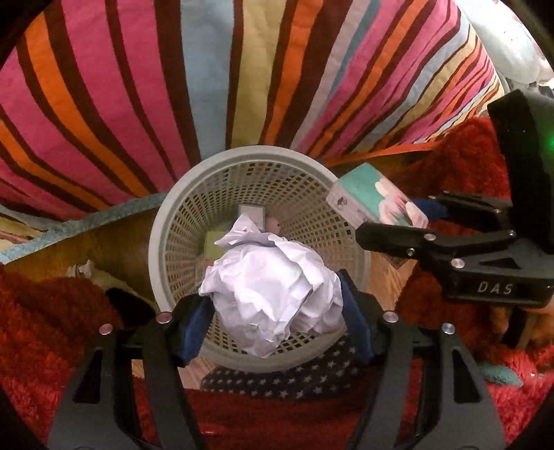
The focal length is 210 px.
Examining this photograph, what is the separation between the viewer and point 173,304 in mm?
175

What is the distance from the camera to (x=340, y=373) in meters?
0.175

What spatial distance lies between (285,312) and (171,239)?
0.165 meters

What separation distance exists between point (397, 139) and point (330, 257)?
284 millimetres

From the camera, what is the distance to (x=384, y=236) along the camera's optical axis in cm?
10.9

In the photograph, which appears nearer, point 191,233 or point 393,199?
point 393,199

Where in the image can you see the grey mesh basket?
(263,163)

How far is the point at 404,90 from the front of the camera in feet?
0.639

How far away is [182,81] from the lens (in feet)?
0.358

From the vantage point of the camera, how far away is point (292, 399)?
15.7cm

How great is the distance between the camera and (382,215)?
11.9 cm

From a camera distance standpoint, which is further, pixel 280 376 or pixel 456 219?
pixel 280 376

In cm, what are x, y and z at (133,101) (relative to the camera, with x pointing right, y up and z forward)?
(-9.8, 8.4, 10.2)

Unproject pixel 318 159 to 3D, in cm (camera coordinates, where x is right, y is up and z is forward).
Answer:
(7.1, 11.4, 35.2)

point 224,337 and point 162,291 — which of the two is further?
point 224,337

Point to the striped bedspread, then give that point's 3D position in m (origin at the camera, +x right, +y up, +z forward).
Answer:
(145,87), at (-0.086, 0.091, 0.098)

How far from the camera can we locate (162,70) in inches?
3.67

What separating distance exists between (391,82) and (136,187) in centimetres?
32.1

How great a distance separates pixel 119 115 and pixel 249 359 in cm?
24.4
